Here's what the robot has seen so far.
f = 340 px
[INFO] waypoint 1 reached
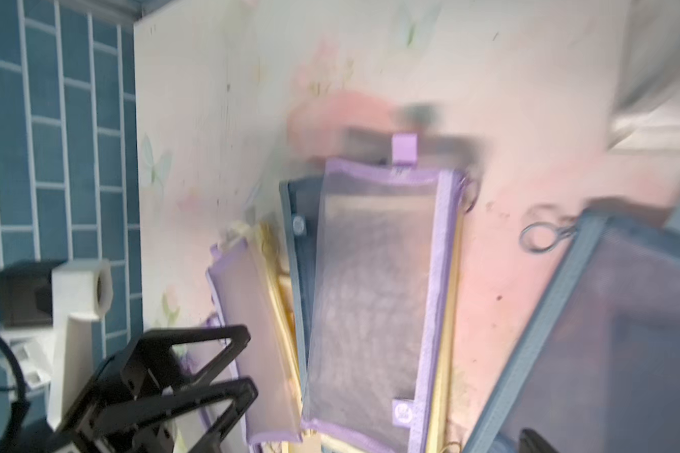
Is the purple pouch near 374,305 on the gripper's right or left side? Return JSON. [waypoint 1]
{"estimate": "right"}
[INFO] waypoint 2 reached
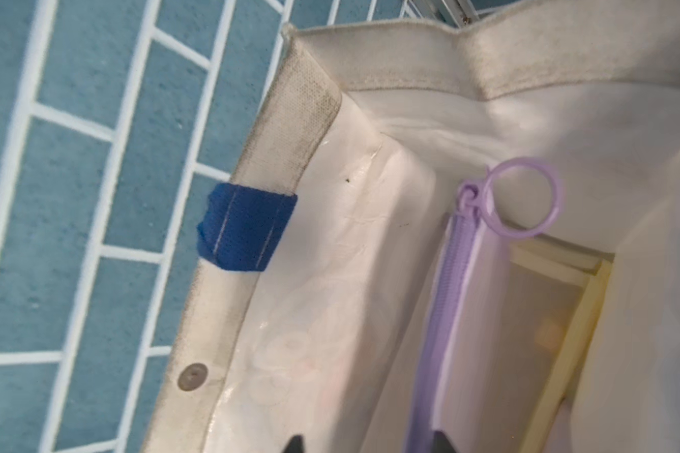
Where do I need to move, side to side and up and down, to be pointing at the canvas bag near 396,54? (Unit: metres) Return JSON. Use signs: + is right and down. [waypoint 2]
{"right_m": 0.011, "down_m": -0.091}
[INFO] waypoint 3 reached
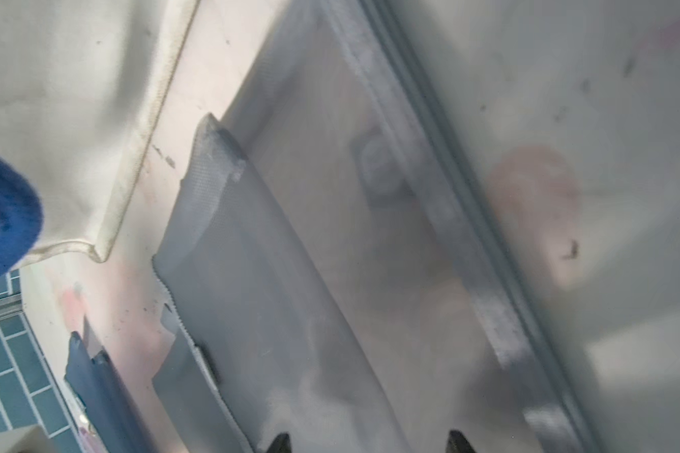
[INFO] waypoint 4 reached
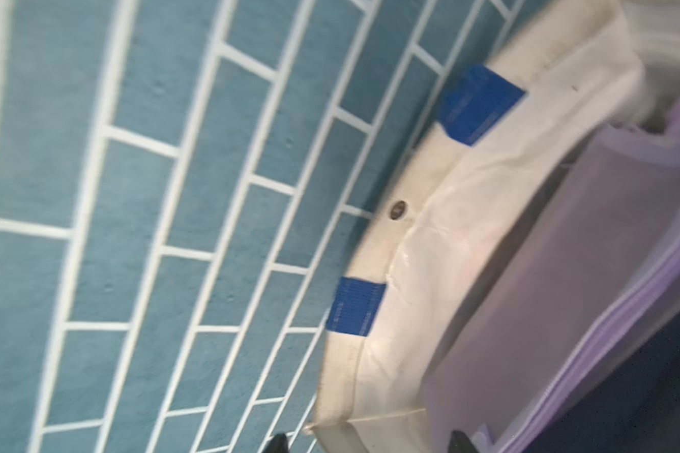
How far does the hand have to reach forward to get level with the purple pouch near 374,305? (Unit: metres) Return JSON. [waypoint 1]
{"estimate_m": 0.178}
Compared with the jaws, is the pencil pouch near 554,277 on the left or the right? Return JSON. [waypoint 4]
{"estimate": "right"}
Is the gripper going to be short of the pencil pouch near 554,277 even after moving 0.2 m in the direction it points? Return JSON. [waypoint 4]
{"estimate": false}
